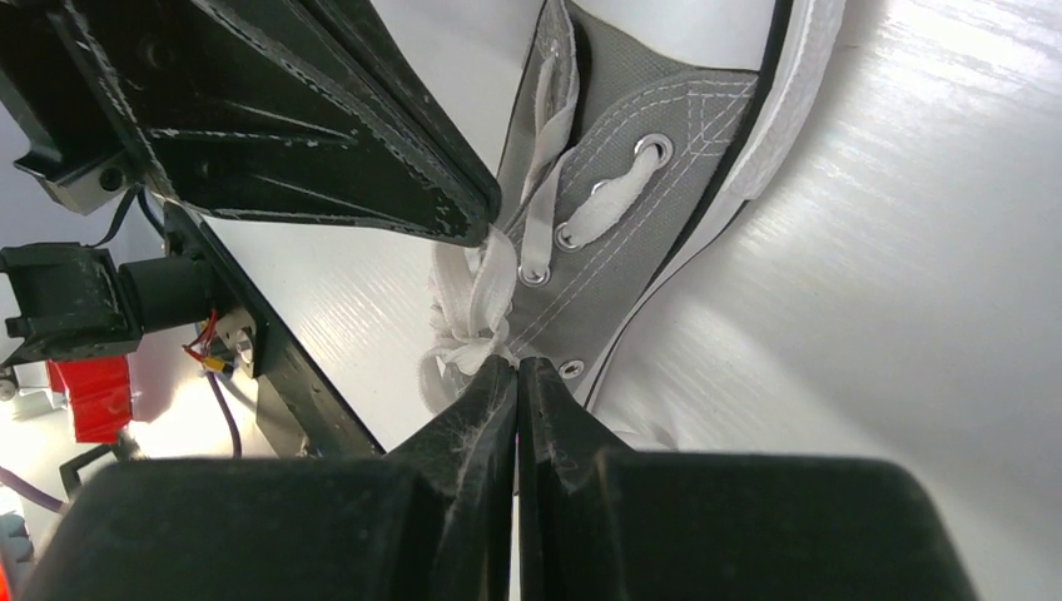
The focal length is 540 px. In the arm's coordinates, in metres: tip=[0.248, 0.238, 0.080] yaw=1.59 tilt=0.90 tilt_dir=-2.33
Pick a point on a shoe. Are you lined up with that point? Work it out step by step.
Shoe: at (669, 88)
Spot straight below the gripper: (576, 339)
Error right in the image ~ 0.022 m
Error up in the image ~ 0.073 m
Image right, in the arm's axes = (cos(yaw), sin(yaw)) = (cos(1.59), sin(1.59)) = (-0.019, 1.000)
Image up, in the arm's axes = (-sin(yaw), cos(yaw)) = (-1.000, -0.019)
Move = error right * image right + error up * image up = 0.022 * (-0.019, 1.000) + 0.073 * (-1.000, -0.019) = (-0.073, 0.021) m
Goal = tip + move = (0.248, 0.238) + (-0.073, 0.021) = (0.175, 0.259) m
Distance to move = sqrt((-0.073)**2 + 0.021**2) = 0.076 m
Lined up (within 0.02 m)? 0.076 >= 0.02, so no
